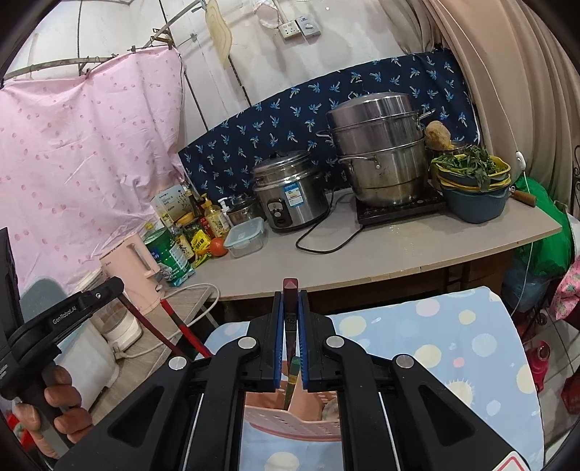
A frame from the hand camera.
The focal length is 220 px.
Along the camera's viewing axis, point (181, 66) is 86 centimeters out.
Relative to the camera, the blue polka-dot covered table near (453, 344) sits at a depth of 27 centimeters.
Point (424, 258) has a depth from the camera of 44 centimeters.
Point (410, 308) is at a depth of 38 centimeters.
